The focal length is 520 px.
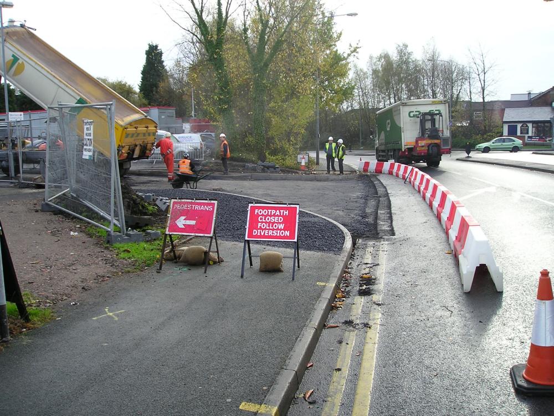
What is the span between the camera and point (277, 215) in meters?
7.88

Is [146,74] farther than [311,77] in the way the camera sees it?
Yes

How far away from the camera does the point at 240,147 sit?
3184 centimetres

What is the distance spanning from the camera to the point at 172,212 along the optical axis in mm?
7992

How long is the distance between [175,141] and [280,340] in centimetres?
2481

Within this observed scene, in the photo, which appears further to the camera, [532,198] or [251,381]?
[532,198]

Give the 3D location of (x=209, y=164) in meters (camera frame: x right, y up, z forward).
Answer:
(-3.79, 2.43, 29.11)

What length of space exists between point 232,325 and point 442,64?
7436cm

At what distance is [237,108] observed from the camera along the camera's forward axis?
3156cm

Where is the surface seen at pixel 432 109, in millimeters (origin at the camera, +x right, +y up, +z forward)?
(8480, 5366, 28422)

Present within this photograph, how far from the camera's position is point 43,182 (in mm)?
14945

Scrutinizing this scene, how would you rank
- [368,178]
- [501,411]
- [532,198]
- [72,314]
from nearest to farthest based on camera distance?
[501,411]
[72,314]
[532,198]
[368,178]

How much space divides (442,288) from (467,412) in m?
3.24

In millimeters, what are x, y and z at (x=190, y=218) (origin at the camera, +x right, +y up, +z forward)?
(-1323, -156, 7949)

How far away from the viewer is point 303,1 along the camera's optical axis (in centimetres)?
2852

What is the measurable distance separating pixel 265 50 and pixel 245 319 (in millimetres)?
27700

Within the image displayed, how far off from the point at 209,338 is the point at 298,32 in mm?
27239

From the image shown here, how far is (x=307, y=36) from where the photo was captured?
102ft

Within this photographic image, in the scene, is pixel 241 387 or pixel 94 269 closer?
pixel 241 387

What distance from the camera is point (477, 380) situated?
14.4 feet

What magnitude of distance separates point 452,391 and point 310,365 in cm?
127

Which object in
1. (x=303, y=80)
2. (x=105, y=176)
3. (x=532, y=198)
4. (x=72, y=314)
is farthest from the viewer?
(x=303, y=80)

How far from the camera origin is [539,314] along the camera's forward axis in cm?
429
